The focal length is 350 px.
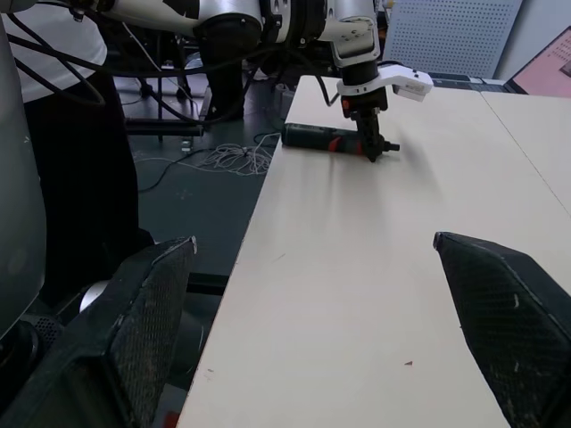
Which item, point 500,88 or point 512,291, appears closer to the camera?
point 512,291

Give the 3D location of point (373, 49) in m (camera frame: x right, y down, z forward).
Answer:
(0.106, -0.196, 0.410)

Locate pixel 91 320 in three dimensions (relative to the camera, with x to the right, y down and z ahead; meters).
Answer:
(-0.034, 0.018, 0.061)

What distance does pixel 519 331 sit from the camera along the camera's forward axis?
66 millimetres

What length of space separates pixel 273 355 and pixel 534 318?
23.4cm

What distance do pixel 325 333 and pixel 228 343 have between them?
0.258 ft

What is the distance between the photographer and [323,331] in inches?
11.35

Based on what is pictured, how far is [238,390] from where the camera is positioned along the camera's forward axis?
0.823 feet

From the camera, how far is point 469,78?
1.006 meters

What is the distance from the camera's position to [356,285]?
325 millimetres

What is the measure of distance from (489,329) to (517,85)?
1101mm

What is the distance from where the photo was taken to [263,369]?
0.863 feet

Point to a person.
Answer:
(37, 135)

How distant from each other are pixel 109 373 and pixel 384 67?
475mm

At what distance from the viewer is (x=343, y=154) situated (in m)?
0.506

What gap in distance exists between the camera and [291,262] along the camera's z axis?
345 mm

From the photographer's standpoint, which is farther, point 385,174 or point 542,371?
point 385,174

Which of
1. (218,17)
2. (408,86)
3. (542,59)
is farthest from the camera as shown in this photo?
(542,59)
